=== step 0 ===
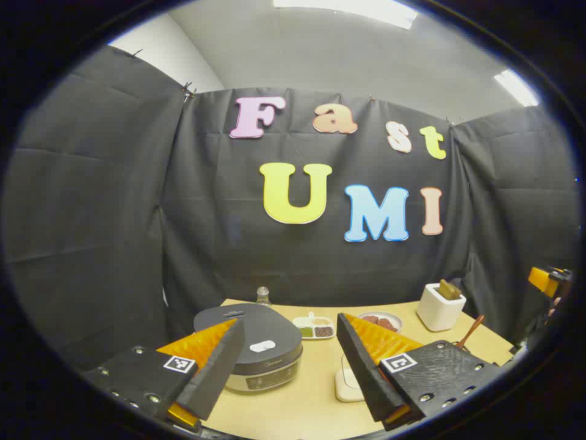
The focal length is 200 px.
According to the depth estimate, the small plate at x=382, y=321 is 62 centimetres from the camera.
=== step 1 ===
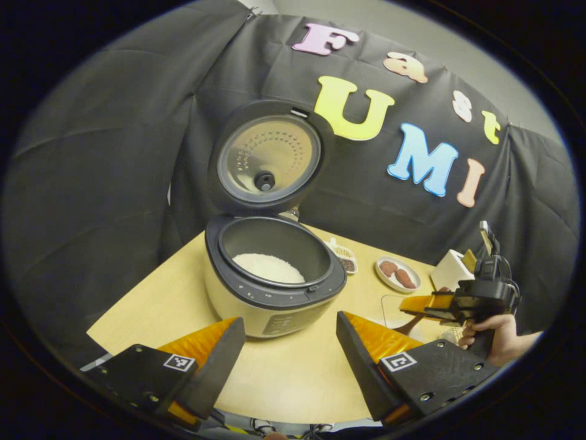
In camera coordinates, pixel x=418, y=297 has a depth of 24 centimetres.
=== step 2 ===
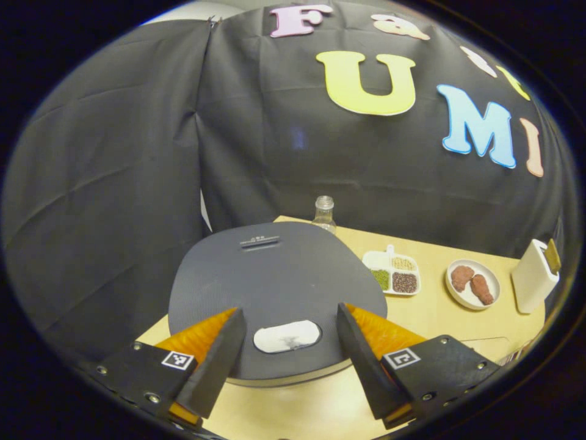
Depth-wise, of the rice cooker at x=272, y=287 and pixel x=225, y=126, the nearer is the rice cooker at x=272, y=287.
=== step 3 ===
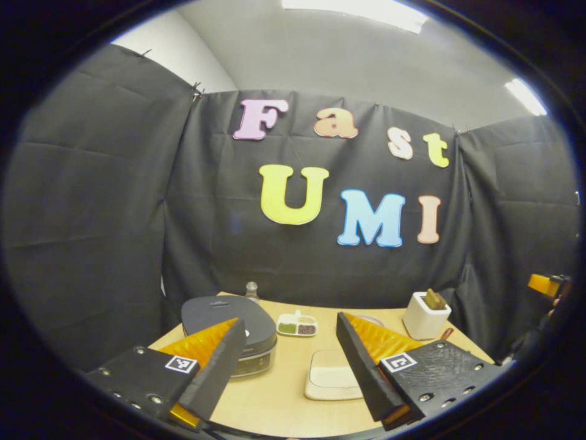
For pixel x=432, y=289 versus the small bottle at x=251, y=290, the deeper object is pixel x=432, y=289.
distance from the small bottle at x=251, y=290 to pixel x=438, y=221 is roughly 112 centimetres
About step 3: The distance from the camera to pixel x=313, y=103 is 99 centimetres.
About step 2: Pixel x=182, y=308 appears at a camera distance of 15 centimetres.
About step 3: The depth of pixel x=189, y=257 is 92 centimetres.
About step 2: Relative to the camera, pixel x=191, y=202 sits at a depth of 72 centimetres.
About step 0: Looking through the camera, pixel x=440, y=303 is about 50 centimetres away.
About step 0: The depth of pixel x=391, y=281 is 92 centimetres.
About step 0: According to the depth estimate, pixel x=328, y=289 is 91 centimetres from the camera.
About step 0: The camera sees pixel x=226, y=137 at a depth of 91 centimetres.
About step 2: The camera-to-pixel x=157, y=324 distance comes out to 28 centimetres.
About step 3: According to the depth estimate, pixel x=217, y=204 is 95 centimetres from the camera.
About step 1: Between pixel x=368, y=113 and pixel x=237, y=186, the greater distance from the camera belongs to pixel x=368, y=113.
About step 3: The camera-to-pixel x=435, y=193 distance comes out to 97 centimetres.
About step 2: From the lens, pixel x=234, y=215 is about 83 centimetres away.
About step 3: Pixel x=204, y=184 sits 94 centimetres from the camera.
